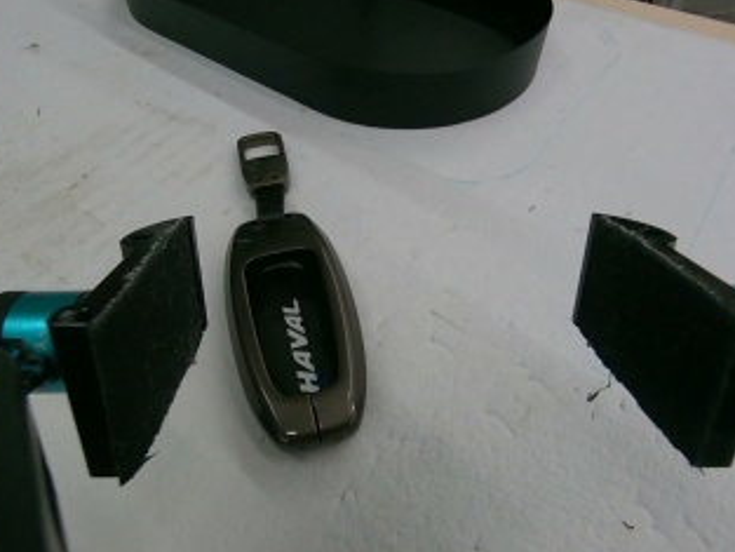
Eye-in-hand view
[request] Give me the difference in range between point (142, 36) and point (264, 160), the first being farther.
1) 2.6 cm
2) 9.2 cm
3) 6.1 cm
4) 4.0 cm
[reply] 2
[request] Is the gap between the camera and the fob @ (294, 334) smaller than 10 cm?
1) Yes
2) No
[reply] 2
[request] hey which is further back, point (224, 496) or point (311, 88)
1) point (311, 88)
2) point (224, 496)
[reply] 1
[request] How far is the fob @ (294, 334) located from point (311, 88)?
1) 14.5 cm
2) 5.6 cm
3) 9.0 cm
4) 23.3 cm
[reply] 1
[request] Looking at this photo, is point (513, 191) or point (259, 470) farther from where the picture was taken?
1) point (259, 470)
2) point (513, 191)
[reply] 2
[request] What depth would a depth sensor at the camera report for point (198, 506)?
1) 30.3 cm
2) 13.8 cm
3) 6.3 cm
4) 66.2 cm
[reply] 2
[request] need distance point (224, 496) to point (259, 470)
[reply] 1.1 cm.
